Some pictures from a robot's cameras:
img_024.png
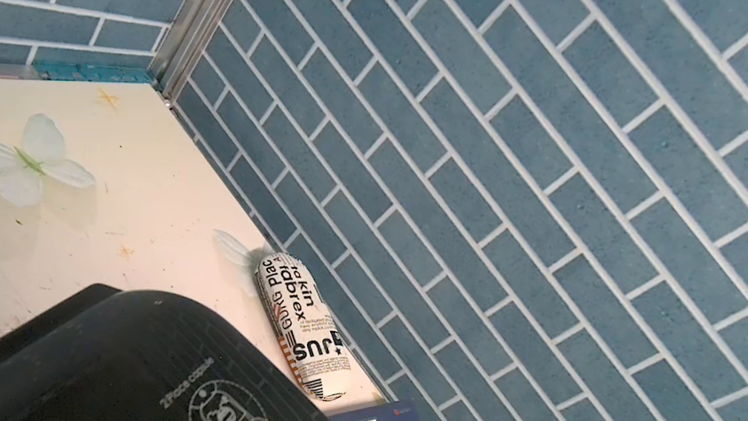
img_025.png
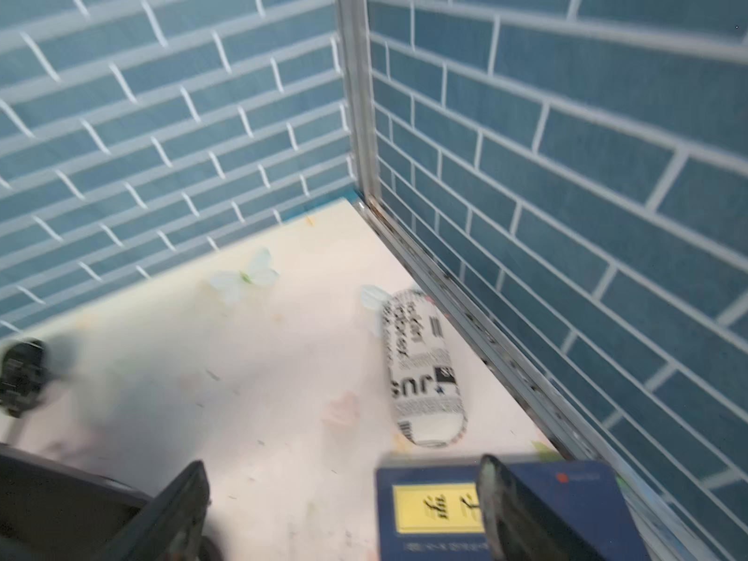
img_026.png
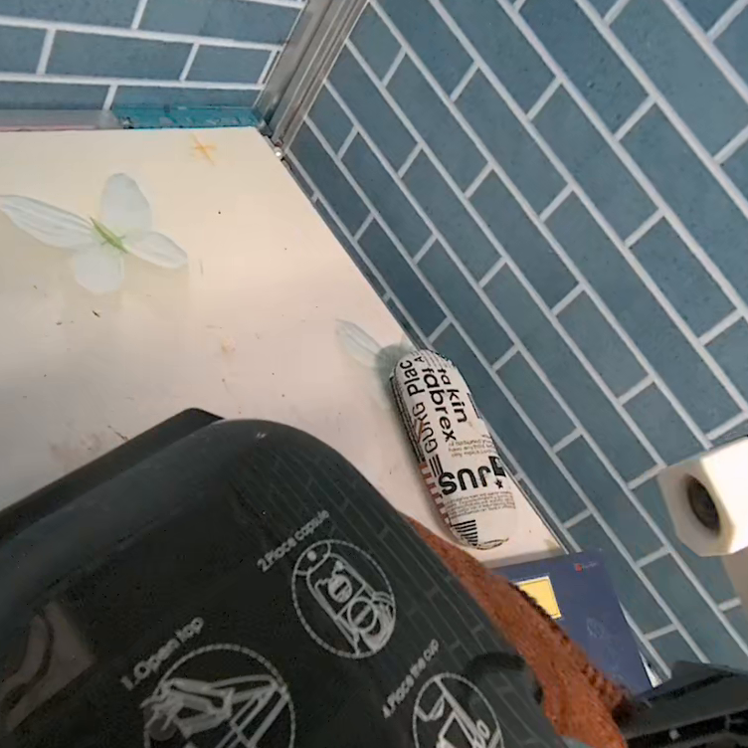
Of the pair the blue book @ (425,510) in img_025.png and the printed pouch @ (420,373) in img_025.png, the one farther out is the printed pouch.
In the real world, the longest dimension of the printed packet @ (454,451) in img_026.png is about 156 mm.
